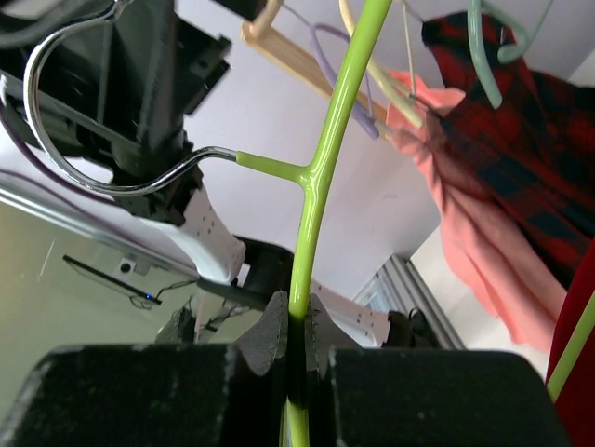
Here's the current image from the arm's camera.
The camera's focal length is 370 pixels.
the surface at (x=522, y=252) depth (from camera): 44.3 cm
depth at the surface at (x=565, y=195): 37.8 cm
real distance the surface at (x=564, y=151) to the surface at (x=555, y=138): 1.9 cm
